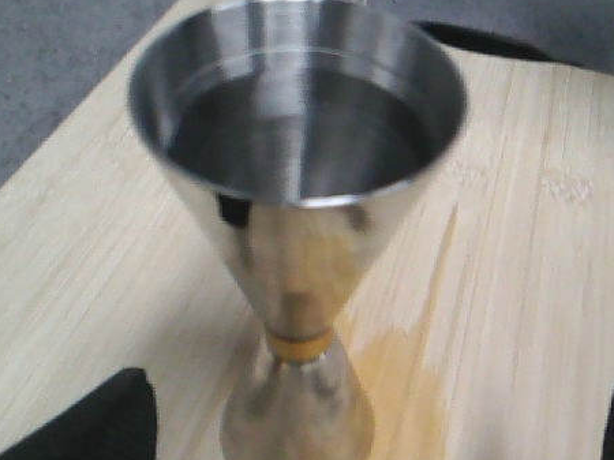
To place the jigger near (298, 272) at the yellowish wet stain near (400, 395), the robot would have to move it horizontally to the right in the image.
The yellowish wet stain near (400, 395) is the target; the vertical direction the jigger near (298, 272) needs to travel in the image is down.
